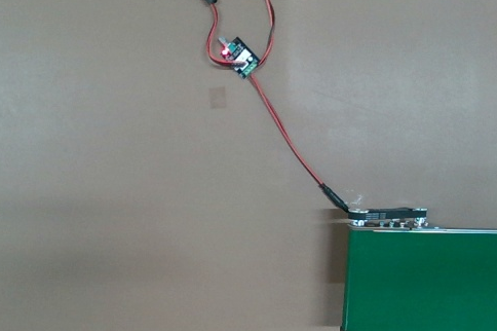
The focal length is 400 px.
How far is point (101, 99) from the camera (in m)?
0.574
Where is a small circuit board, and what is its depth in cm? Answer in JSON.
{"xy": [235, 50], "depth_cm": 55.6}
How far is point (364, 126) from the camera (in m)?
0.588
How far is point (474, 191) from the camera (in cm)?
60.7
